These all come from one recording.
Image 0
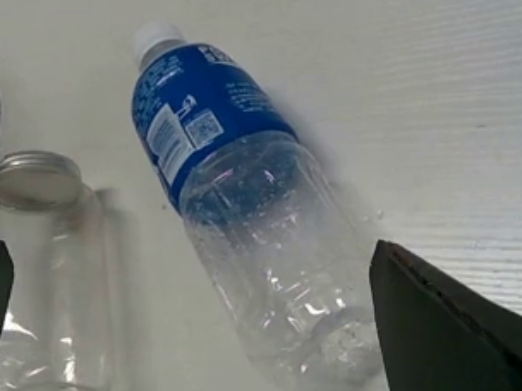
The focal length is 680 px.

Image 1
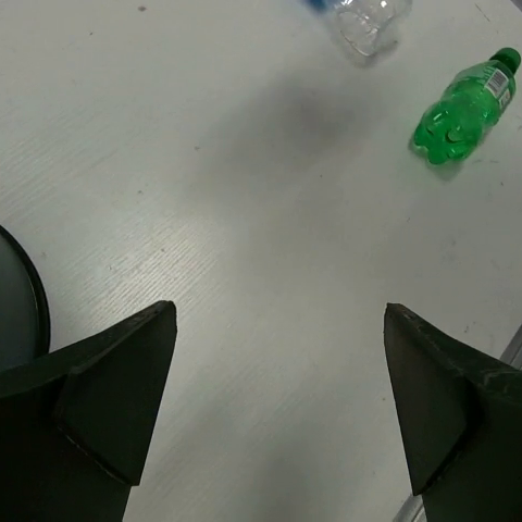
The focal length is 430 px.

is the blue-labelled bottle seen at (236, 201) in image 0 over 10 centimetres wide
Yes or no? no
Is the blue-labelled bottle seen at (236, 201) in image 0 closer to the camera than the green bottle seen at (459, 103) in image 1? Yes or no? yes
